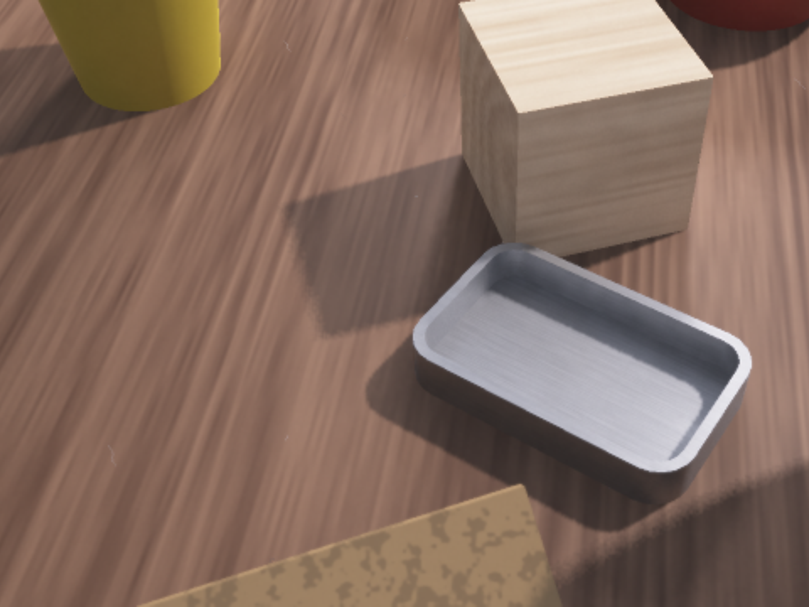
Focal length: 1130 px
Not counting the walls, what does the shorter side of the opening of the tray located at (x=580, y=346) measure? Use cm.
4.7
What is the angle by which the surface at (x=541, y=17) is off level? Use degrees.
0
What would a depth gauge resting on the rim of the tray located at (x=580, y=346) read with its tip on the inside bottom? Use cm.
1.1
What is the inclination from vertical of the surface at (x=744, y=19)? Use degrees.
31
